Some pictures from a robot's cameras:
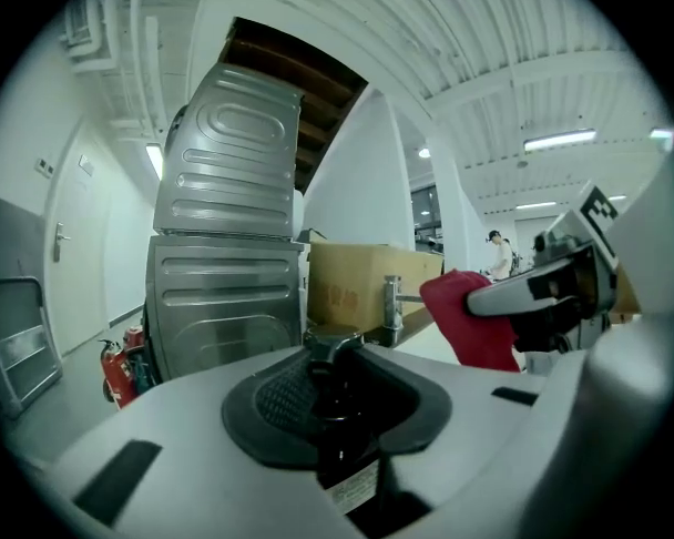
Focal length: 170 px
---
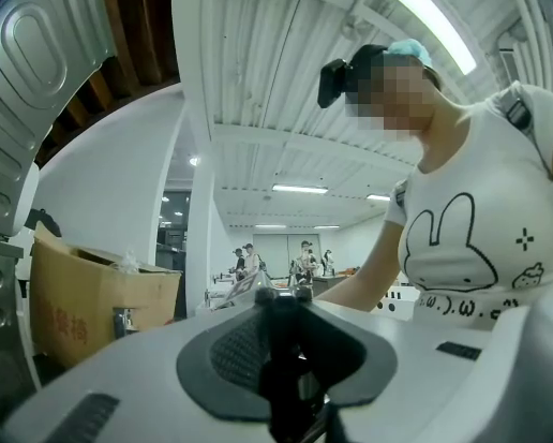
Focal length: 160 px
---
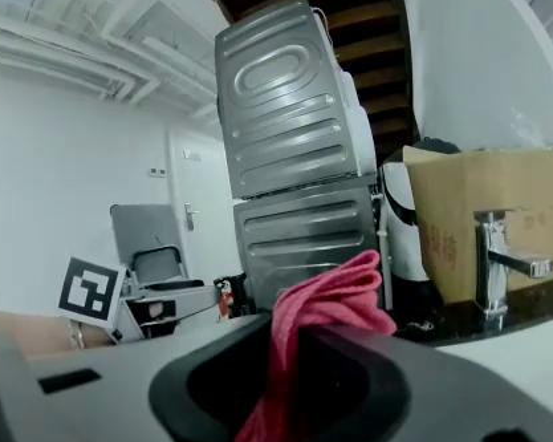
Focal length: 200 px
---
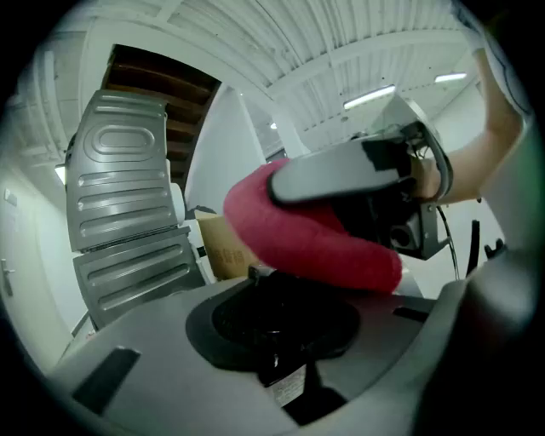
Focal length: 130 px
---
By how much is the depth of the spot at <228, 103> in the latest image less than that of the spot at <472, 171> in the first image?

4.1 ft

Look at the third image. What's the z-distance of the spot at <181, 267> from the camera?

6.0 ft

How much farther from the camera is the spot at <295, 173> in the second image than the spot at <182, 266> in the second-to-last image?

4.4 ft

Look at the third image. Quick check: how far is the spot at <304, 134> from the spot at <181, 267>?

5.7 ft

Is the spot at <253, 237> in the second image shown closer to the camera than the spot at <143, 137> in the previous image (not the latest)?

no

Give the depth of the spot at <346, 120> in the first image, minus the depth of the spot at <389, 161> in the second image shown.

-4.2 ft

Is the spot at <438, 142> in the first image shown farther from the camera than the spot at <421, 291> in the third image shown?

yes

